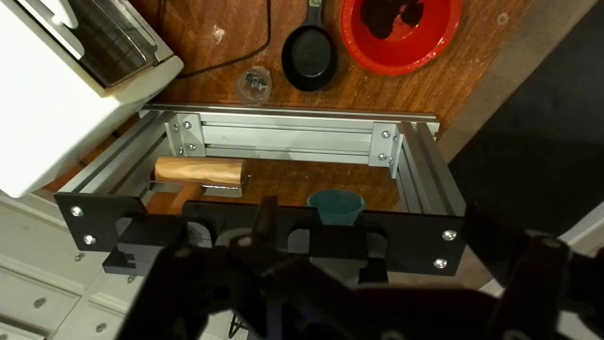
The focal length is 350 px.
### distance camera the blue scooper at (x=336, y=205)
0.408 meters.

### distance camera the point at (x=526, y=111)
1.351 meters.

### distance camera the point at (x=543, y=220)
1.608 meters.

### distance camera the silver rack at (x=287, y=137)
0.553 meters.

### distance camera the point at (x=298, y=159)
0.572 meters.

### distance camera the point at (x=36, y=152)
0.404 meters.

